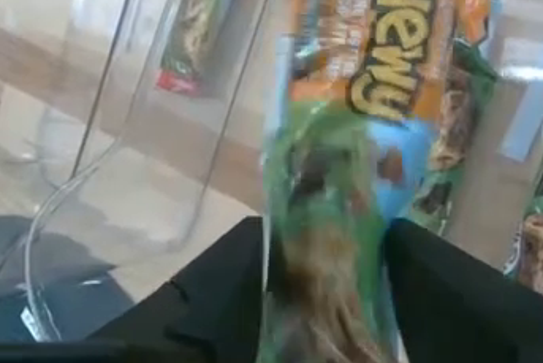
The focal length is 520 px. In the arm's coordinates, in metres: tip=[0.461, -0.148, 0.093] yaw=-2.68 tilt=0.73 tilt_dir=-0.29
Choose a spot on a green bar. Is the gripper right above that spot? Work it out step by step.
Green bar: at (326, 276)
Where the gripper would land: (328, 235)
Error right in the image ≈ 0.007 m
Error up in the image ≈ -0.007 m
Image right, in the arm's axes = (cos(yaw), sin(yaw)) = (cos(-2.68), sin(-2.68)) = (-0.895, -0.445)
Image up, in the arm's axes = (-sin(yaw), cos(yaw)) = (0.445, -0.895)
Move = error right × image right + error up × image up = 0.007 × (-0.895, -0.445) + (-0.007) × (0.445, -0.895) = (-0.009, 0.003) m
New position = tip + move = (0.461, -0.148) + (-0.009, 0.003) = (0.452, -0.145) m
Distance to move = √((-0.009)² + 0.003²) = 0.009 m
Lined up (within 0.02 m)? 0.009 < 0.02, so yes
